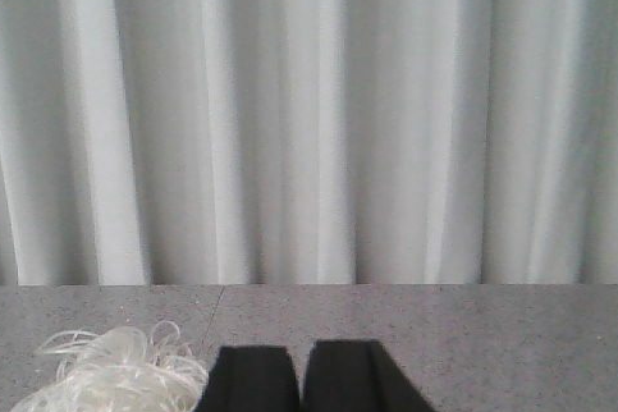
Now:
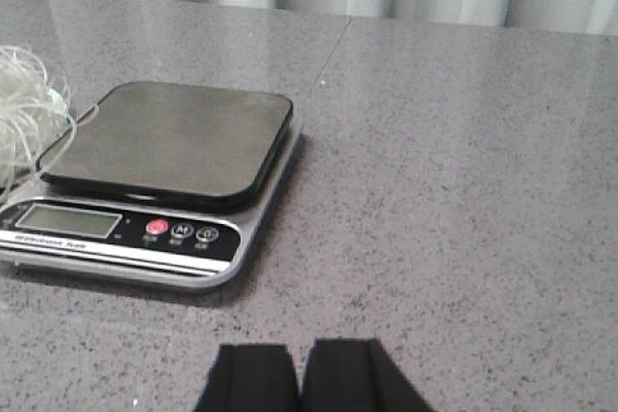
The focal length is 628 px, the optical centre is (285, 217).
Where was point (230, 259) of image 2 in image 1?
out of view
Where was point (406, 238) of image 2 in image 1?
out of view
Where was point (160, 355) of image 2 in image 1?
out of view
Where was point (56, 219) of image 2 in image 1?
out of view
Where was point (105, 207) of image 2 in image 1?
out of view
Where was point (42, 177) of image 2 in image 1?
out of view
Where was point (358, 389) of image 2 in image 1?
on the gripper
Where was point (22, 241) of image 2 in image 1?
out of view
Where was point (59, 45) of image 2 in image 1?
out of view
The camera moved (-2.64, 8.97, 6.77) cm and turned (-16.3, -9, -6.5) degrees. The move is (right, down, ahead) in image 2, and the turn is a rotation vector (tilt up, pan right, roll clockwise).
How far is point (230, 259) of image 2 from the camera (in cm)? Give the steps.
Same point in image 1: out of view, so can't triangulate
Depth: about 33.1 cm
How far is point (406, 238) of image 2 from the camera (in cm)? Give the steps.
Same point in image 1: out of view, so can't triangulate
Depth: about 38.1 cm
